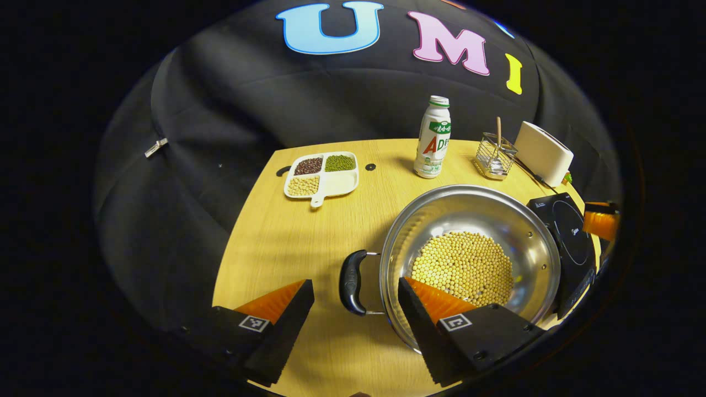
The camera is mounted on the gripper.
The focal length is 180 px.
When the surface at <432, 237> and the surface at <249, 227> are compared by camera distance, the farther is the surface at <249, 227>.
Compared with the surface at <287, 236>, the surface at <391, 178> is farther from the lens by 10.1 cm.
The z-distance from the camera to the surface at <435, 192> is 22.9 cm.
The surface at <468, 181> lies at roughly 35.5 cm from the camera.
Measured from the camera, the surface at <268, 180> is 41.2 cm away.
